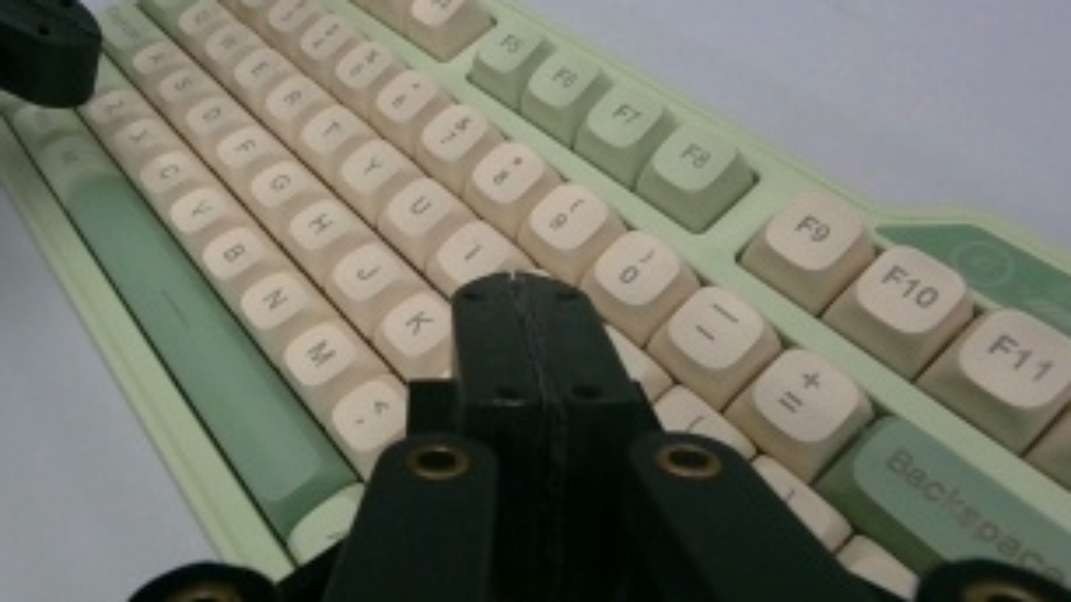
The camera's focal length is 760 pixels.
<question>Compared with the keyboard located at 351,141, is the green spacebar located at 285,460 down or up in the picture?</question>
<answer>down</answer>
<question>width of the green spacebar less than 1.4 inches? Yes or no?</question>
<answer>yes</answer>
